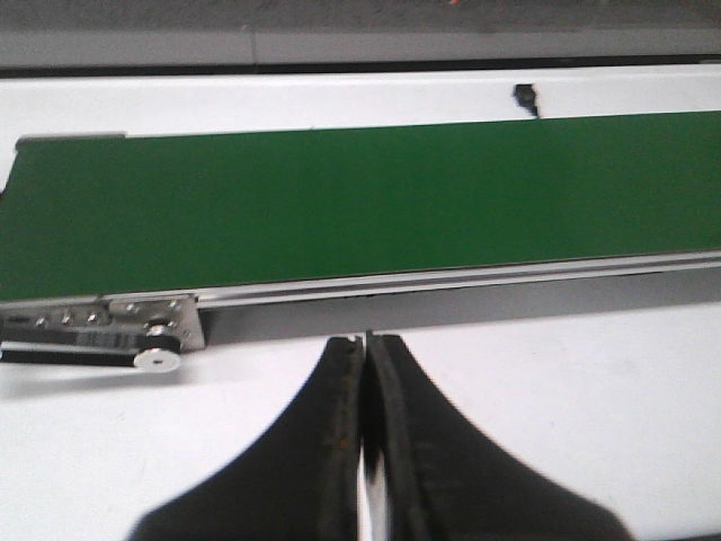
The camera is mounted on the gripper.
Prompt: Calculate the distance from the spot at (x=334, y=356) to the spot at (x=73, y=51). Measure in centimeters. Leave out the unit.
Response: 58

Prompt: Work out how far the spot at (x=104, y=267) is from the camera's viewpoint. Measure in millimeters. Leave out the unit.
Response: 346

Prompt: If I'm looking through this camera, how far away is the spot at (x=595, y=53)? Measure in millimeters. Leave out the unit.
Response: 654

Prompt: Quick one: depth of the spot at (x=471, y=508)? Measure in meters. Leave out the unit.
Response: 0.06

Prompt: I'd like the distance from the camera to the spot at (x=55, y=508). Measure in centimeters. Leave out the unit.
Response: 32

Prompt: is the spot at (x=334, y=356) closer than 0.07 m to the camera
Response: no

